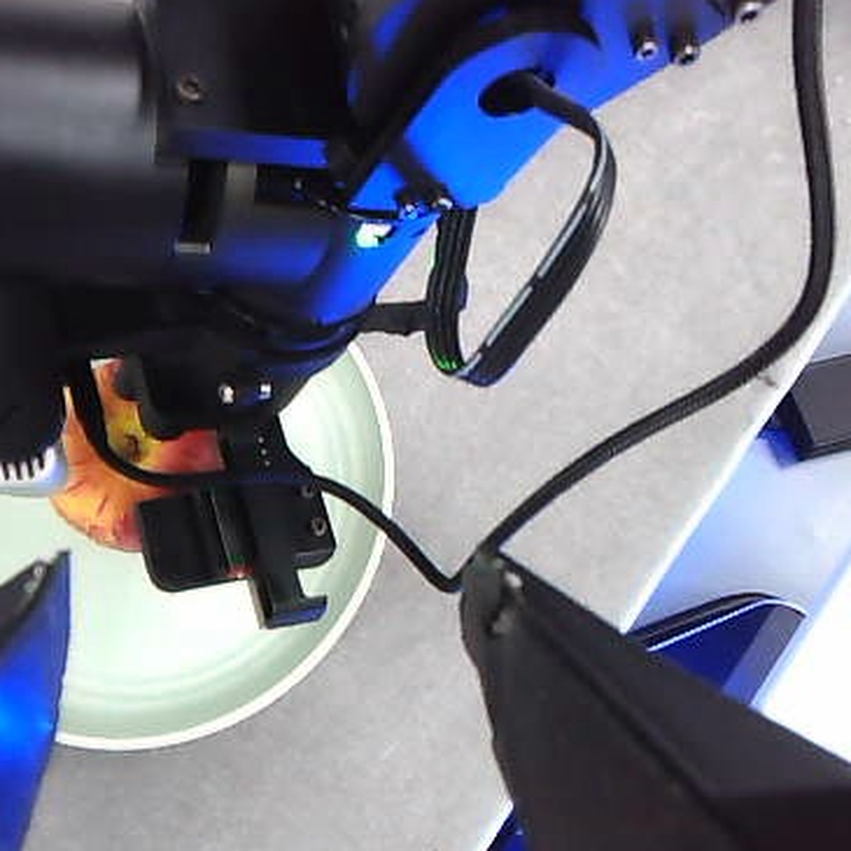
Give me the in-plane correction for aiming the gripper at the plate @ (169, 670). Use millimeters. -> left: 39; down: 178
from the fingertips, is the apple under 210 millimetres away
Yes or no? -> no
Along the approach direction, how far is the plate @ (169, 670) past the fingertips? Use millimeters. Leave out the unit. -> 224
